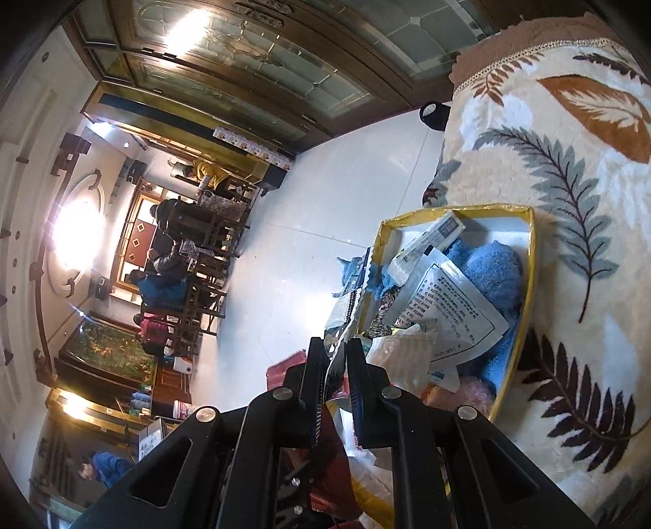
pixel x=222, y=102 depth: 1.58 metres
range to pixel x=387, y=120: 1.18 metres
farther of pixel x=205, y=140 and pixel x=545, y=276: pixel x=205, y=140
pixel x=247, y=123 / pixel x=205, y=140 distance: 0.45 metres
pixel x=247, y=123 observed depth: 1.93 metres
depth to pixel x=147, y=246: 3.74 metres
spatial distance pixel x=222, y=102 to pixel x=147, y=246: 3.46 metres
